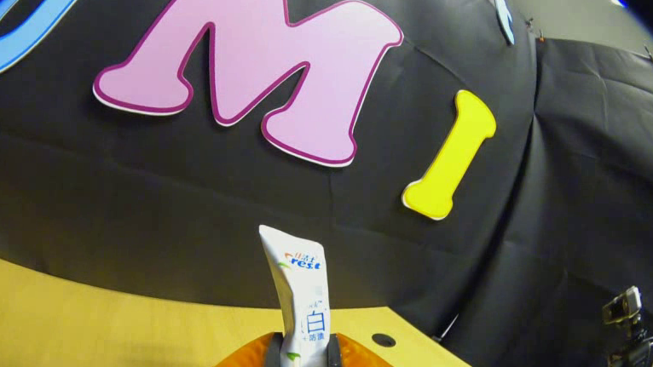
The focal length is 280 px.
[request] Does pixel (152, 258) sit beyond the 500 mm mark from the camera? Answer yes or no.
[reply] no
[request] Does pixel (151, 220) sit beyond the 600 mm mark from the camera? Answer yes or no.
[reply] no
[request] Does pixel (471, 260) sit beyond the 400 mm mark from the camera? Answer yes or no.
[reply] yes
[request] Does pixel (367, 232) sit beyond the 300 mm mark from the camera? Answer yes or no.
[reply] yes
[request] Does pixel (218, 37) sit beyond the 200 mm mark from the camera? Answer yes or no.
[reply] yes
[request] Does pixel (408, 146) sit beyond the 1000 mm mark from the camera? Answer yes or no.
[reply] no
